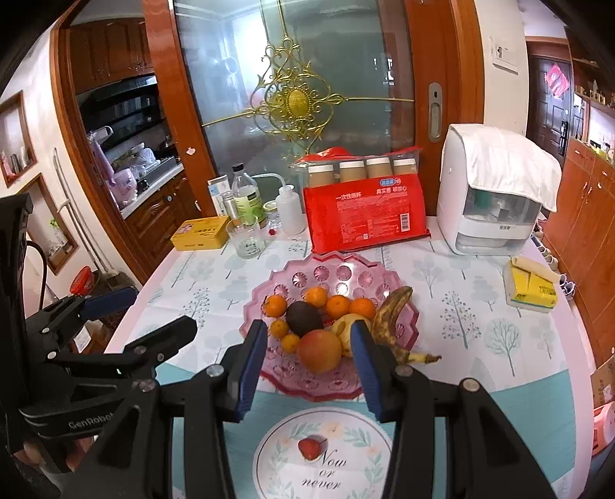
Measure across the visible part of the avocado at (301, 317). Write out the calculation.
True span: about 5.6 cm
Edges: (287, 324), (319, 311)
Apparent span = sqrt((319 - 287)^2 + (324 - 311)^2) = 35 px
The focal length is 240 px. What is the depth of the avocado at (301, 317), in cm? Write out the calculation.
Distance = focal length * true span / apparent span = 240 * 5.6 / 35 = 38.4 cm
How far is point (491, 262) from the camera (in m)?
0.448
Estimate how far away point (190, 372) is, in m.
0.367
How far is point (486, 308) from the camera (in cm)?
36.9
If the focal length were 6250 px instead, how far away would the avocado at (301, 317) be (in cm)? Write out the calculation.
Distance = focal length * true span / apparent span = 6250 * 5.6 / 35 = 1000.0 cm
